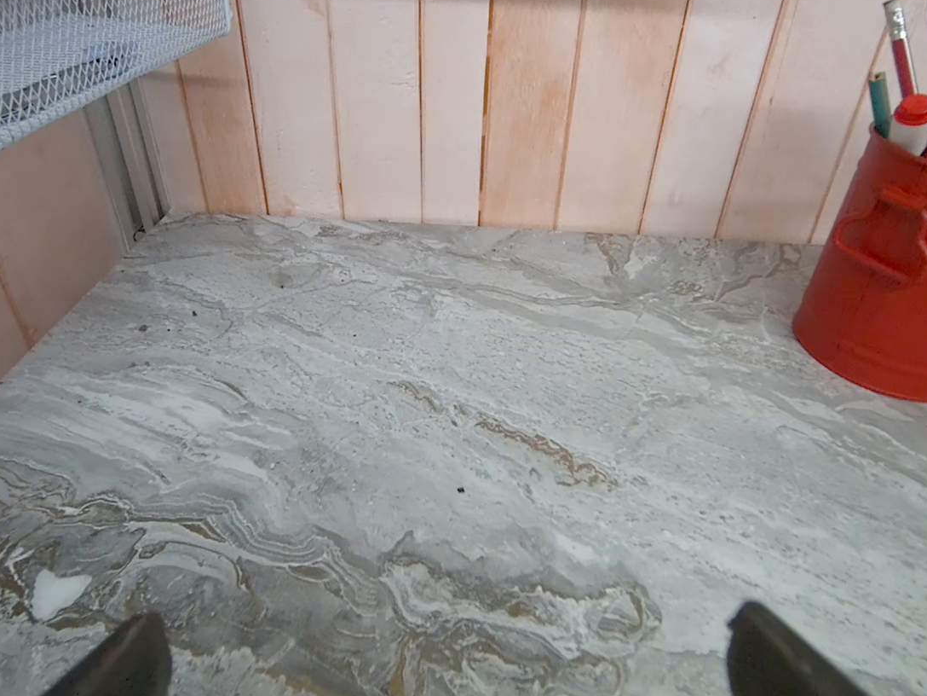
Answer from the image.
left or right from the jaws to the red pencil cup located at <926, 279> = right
the red pencil cup located at <926, 279> approach depth from the fingertips (cm) = 18.7
